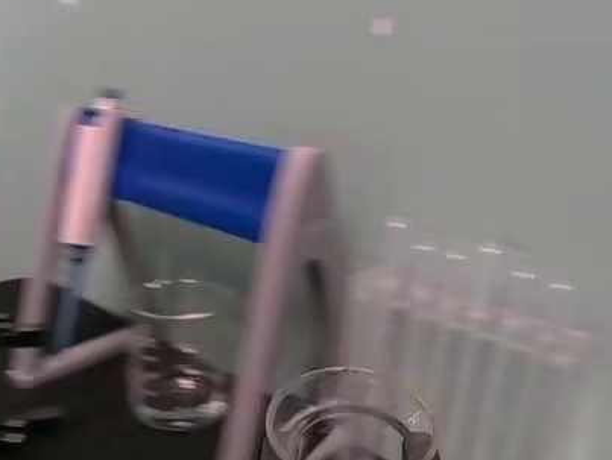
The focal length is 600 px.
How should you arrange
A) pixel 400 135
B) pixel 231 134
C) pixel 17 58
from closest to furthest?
pixel 400 135, pixel 231 134, pixel 17 58

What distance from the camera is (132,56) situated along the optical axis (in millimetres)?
648

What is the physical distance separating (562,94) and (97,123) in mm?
363

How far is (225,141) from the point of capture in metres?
0.461

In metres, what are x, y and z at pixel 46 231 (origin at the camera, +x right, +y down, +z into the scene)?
(-0.240, 0.002, 0.559)

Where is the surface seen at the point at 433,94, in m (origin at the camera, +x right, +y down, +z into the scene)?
(0.093, -0.098, 0.439)

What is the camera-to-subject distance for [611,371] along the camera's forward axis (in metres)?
0.390

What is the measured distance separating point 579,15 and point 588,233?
0.443 feet

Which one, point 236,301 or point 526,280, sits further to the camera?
point 236,301

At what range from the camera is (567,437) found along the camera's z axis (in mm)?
417

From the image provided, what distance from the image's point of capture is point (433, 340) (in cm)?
47.2

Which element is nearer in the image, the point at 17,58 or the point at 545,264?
the point at 545,264

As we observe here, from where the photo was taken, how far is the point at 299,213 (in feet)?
1.345

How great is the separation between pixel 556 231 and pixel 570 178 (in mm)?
37

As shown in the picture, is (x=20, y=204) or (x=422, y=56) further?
(x=20, y=204)

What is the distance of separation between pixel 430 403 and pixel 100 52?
1.685 feet

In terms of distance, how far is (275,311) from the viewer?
0.413m

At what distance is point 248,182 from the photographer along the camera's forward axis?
0.440 metres

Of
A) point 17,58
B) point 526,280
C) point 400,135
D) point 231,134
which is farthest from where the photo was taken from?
point 17,58

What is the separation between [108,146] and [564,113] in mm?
359

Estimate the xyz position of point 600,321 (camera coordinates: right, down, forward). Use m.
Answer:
(0.197, 0.061, 0.389)

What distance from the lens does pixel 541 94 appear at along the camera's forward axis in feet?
1.279

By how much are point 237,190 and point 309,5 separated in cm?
16.9
